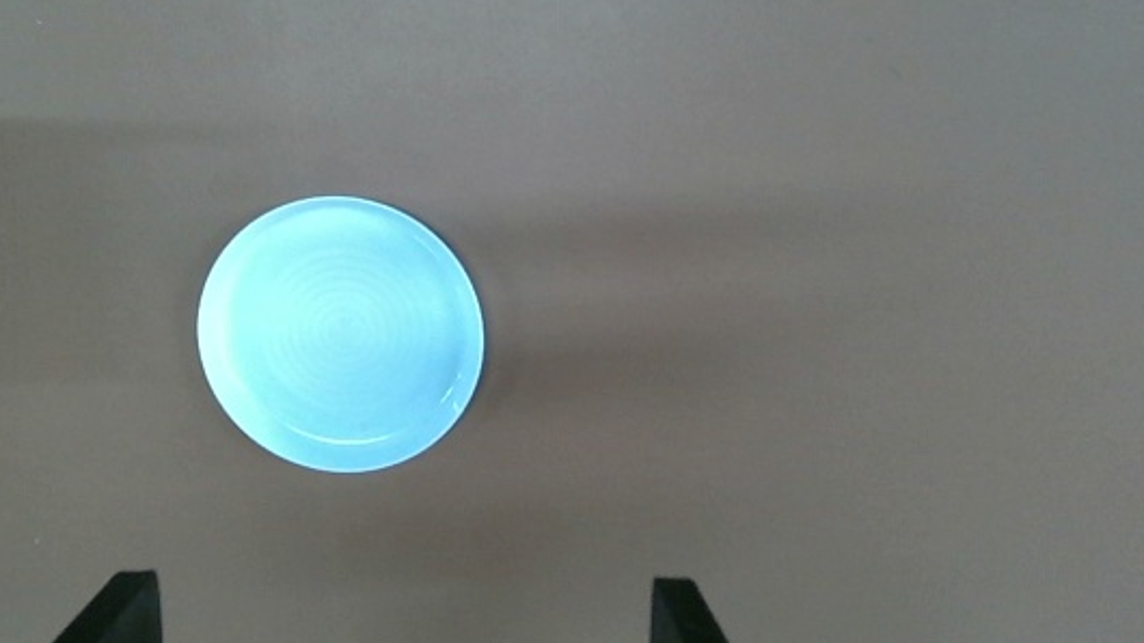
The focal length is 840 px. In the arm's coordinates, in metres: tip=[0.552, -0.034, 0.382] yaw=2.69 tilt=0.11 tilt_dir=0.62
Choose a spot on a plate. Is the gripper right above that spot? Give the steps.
Plate: pixel (342, 318)
Going straight down, the gripper lands at: (477, 262)
Error right in the image ≈ -0.090 m
Error up in the image ≈ -0.037 m
Image right, in the arm's axes = (cos(yaw), sin(yaw)) = (cos(2.69), sin(2.69)) = (-0.900, 0.436)
Image up, in the arm's axes = (-sin(yaw), cos(yaw)) = (-0.436, -0.900)
Move = error right * image right + error up * image up = -0.090 * (-0.900, 0.436) + (-0.037) * (-0.436, -0.900) = (0.097, -0.006) m
Goal = tip + move = (0.552, -0.034) + (0.097, -0.006) = (0.649, -0.040) m
Length of the move = sqrt(0.097^2 + (-0.006)^2) = 0.097 m
Lined up (within 0.02 m)? 0.097 >= 0.02, so no
